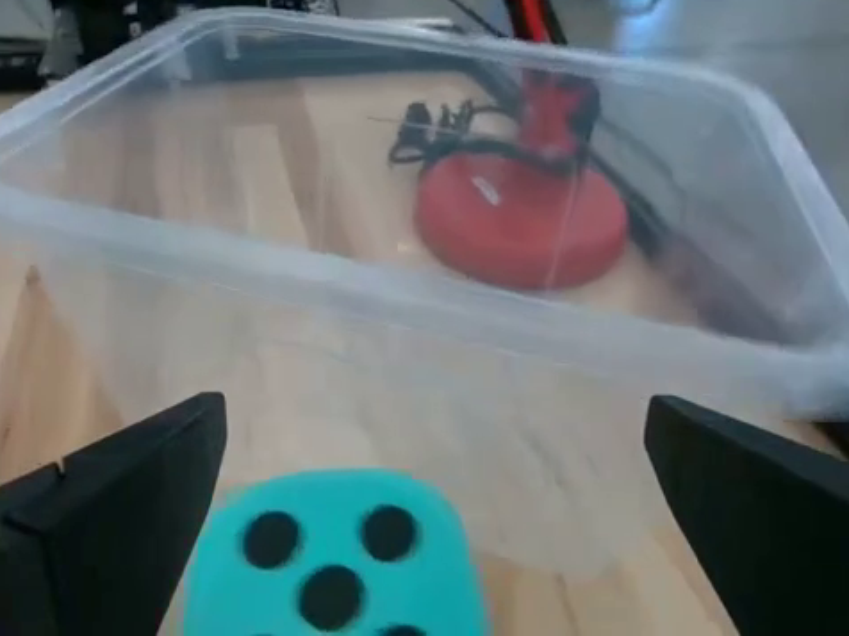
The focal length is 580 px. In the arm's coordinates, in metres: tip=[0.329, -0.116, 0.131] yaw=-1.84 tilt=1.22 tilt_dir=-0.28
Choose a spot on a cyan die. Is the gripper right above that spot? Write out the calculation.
Cyan die: at (330, 558)
Going straight down, the gripper lands at: (417, 575)
Offset right in the picture ≈ -0.023 m
Offset up in the picture ≈ 0.004 m
Picture right, in the arm's axes = (cos(yaw), sin(yaw)) = (cos(-1.84), sin(-1.84)) = (-0.266, -0.964)
Picture up, in the arm's axes = (-sin(yaw), cos(yaw)) = (0.964, -0.266)
Move = offset right * picture right + offset up * picture up = -0.023 * (-0.266, -0.964) + 0.004 * (0.964, -0.266) = (0.010, 0.021) m
Target = tip + move = (0.329, -0.116) + (0.010, 0.021) = (0.339, -0.095) m
Length of the move = sqrt(0.010^2 + 0.021^2) = 0.023 m
Lined up (within 0.02 m)? 0.023 >= 0.02, so no
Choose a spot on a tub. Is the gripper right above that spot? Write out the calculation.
Tub: at (403, 298)
Going straight down, the gripper lands at: (417, 575)
Offset right in the picture ≈ -0.007 m
Offset up in the picture ≈ 0.031 m
Picture right, in the arm's axes = (cos(yaw), sin(yaw)) = (cos(-1.84), sin(-1.84)) = (-0.266, -0.964)
Picture up, in the arm's axes = (-sin(yaw), cos(yaw)) = (0.964, -0.266)
Move = offset right * picture right + offset up * picture up = -0.007 * (-0.266, -0.964) + 0.031 * (0.964, -0.266) = (0.032, -0.001) m
Target = tip + move = (0.329, -0.116) + (0.032, -0.001) = (0.361, -0.117) m
Length of the move = sqrt(0.032^2 + (-0.001)^2) = 0.032 m
Lined up (within 0.02 m)? 0.032 >= 0.02, so no
